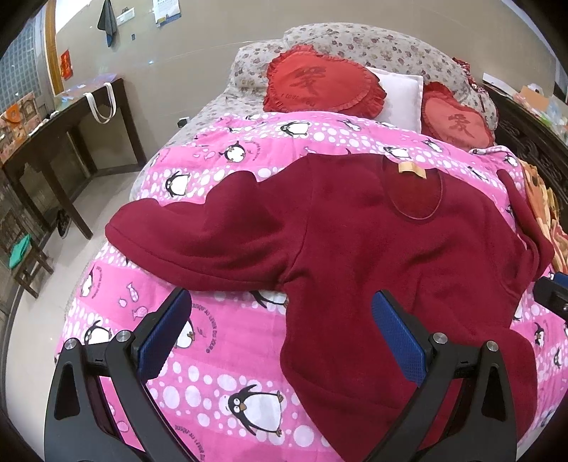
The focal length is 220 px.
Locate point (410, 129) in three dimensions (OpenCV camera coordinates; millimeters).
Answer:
(474, -377, 634)

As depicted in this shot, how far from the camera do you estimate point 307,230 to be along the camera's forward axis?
0.25 meters

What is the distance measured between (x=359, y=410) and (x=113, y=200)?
1774 millimetres

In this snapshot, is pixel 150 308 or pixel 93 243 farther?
pixel 93 243

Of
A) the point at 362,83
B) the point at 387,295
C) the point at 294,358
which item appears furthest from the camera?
the point at 362,83

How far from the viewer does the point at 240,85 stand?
0.77 meters

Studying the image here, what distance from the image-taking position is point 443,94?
24.09 inches

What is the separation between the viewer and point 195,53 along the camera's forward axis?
34.92 inches

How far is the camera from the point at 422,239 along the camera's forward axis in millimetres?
243

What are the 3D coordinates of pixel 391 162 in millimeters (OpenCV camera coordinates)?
(171, -108, 296)

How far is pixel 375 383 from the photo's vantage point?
15.1cm

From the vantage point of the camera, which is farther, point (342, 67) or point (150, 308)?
point (342, 67)

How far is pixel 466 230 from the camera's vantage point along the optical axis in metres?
0.23

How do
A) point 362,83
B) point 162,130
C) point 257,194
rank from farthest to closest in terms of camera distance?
point 162,130 → point 362,83 → point 257,194

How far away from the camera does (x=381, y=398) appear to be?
0.462ft

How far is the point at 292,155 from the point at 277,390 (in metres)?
0.31

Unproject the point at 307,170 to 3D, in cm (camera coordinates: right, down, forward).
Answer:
(3.4, -8.2, 27.9)

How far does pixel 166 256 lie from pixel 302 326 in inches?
6.41

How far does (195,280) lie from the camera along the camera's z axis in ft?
0.69

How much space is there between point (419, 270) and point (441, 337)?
195mm

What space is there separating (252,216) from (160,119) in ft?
4.98

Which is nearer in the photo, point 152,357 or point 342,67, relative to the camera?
point 152,357

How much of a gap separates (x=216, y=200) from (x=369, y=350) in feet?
0.73
